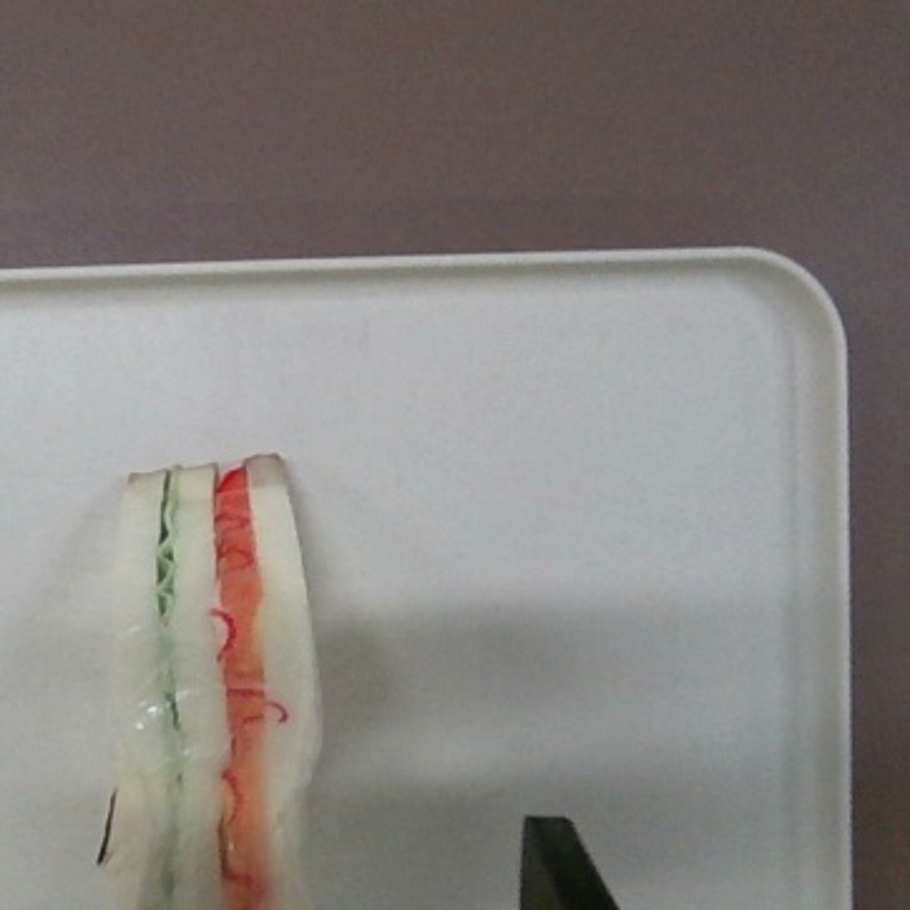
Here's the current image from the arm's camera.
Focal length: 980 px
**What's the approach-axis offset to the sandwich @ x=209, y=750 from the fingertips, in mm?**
About 59 millimeters along the axis.

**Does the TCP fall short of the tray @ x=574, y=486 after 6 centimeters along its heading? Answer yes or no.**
yes

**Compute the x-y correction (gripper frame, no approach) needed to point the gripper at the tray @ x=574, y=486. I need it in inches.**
Go 3.5 inches right and 1.6 inches up.

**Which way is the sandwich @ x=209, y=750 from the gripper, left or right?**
Left, as far as I can tell.

